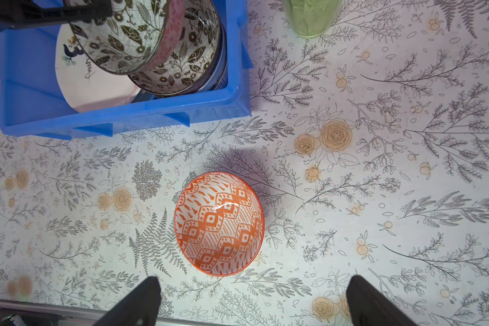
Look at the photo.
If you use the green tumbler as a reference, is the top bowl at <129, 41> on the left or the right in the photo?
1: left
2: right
1

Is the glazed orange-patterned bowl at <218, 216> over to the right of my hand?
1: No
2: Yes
1

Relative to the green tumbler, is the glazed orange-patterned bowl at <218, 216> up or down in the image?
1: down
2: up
1

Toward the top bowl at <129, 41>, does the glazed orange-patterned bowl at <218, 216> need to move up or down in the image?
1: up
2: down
1

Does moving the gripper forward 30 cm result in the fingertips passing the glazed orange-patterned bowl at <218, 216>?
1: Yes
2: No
1

